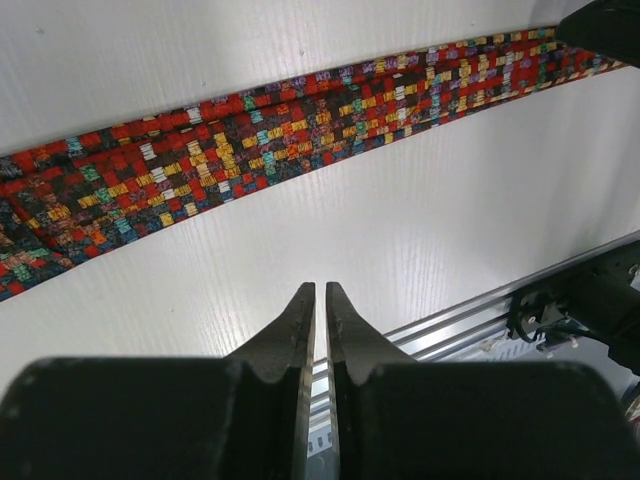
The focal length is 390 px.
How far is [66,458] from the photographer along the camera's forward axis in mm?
29

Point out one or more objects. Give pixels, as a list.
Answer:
- tie (250, 140)

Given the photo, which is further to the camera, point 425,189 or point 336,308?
point 425,189

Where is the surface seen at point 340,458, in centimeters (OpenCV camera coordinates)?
(0.3, 3.8, 6.9)

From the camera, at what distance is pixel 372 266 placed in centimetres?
30.5

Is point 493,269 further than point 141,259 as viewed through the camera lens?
Yes

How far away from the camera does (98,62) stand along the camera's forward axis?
17.4cm

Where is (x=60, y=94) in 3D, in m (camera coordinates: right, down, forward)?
(-0.118, -0.067, 0.174)

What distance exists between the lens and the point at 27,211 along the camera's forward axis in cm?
18.5

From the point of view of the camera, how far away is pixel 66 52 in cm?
16.8

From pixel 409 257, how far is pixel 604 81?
20.9 centimetres

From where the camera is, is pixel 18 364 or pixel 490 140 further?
pixel 490 140

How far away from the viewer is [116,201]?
0.201m

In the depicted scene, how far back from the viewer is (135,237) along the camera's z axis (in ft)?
0.708

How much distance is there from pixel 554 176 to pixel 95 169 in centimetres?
35.1

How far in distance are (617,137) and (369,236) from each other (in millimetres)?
257

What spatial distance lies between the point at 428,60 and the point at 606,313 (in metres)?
0.333

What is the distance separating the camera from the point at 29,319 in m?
0.217
